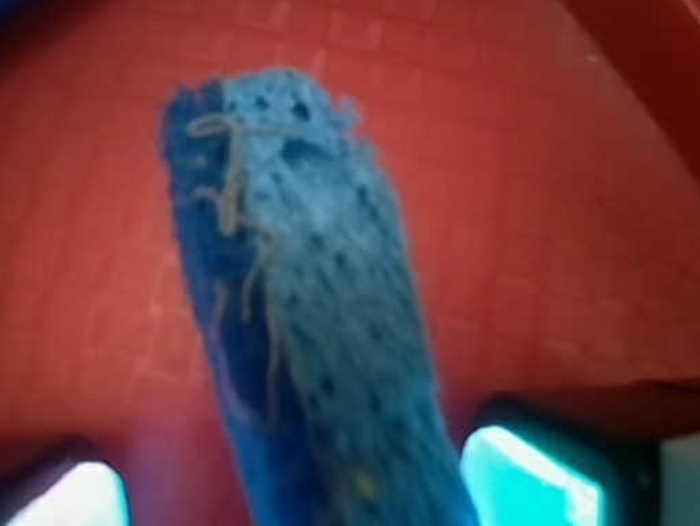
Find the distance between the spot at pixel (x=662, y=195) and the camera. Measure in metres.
~0.083 meters
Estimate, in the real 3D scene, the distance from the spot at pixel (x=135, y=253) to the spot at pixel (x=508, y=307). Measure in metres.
~0.060 meters
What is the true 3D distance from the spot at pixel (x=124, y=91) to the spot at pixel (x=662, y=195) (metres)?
~0.095 meters
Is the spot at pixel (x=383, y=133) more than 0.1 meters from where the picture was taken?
no
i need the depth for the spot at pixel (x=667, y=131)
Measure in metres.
~0.084 meters
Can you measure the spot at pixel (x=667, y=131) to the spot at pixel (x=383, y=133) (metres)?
~0.053 meters
